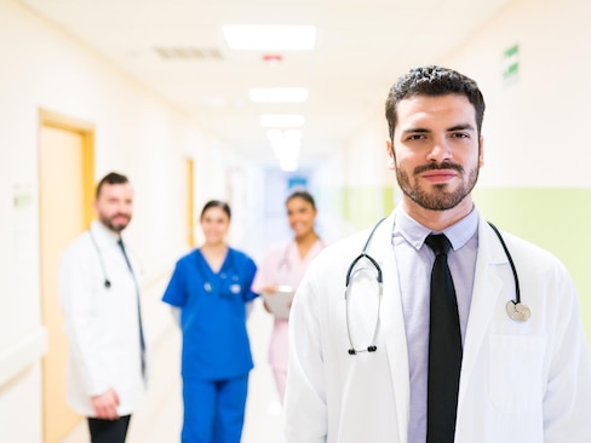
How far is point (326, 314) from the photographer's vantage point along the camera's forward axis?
1.25 meters

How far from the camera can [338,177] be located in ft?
43.9

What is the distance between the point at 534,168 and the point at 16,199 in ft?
8.12

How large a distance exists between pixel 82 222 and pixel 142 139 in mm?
1618

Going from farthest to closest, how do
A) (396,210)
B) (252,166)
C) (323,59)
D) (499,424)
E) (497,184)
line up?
(252,166)
(323,59)
(497,184)
(396,210)
(499,424)

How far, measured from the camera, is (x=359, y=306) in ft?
3.96

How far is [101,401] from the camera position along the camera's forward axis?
221 centimetres

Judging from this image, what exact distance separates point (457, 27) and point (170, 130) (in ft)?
12.9

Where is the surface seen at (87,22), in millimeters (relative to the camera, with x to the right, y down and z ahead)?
(-1159, -1115, 3277)

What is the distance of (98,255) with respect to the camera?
2370 mm

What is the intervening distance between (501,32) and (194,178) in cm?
575

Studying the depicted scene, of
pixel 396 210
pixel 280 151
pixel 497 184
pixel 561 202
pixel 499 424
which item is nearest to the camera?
pixel 499 424

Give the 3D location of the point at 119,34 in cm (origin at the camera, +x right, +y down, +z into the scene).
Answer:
(-107, -114, 356)

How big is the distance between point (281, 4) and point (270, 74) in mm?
1799

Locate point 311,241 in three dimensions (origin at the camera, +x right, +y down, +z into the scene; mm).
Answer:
(85, 102, 2922)

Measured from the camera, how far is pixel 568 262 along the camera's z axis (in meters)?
2.29

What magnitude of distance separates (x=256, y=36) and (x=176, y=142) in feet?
11.3

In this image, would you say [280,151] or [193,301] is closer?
[193,301]

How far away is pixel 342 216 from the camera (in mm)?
12391

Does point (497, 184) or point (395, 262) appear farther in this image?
point (497, 184)

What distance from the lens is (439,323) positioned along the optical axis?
1.16 metres

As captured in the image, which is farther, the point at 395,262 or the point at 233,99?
the point at 233,99

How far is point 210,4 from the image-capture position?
2970 millimetres
